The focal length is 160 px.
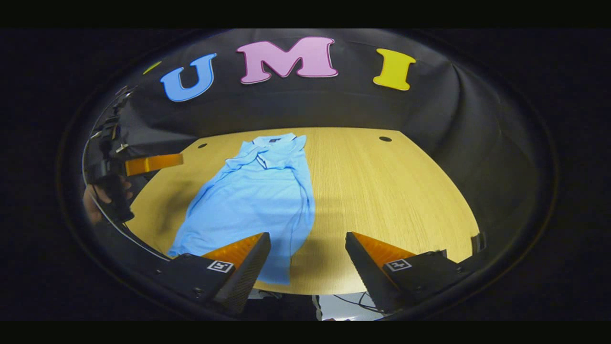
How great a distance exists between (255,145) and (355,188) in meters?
0.430

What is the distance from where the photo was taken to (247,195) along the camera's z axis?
1.187ft

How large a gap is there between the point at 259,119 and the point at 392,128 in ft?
2.230

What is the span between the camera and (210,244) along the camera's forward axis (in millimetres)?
233

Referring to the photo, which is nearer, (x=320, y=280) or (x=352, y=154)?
(x=320, y=280)

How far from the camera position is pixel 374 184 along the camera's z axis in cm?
36.8

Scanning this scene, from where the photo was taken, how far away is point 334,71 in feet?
1.491

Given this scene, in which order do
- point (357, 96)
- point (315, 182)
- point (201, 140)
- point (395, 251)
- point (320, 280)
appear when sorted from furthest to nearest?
point (201, 140), point (357, 96), point (315, 182), point (320, 280), point (395, 251)

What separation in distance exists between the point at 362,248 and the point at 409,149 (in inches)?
23.71

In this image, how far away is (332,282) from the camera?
18.2 cm

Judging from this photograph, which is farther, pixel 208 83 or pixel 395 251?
pixel 208 83

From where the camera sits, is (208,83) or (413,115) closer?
(208,83)

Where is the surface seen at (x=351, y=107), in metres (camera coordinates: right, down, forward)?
(0.202, -0.351, 0.605)

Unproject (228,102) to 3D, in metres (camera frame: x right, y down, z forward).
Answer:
(-0.362, -0.385, 0.563)

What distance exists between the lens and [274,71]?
0.452 meters

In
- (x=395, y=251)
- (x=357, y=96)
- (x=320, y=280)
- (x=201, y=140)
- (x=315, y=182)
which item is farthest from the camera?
(x=201, y=140)

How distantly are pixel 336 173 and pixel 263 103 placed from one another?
48.2cm

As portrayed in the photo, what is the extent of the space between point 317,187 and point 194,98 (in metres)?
0.716

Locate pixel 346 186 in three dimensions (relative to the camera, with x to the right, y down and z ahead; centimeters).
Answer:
(9.9, 3.0, 36.9)

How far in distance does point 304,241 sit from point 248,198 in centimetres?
18.8

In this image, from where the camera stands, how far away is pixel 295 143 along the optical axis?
56.8 centimetres

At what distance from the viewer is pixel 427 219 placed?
0.835 ft

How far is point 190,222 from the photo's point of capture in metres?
0.271
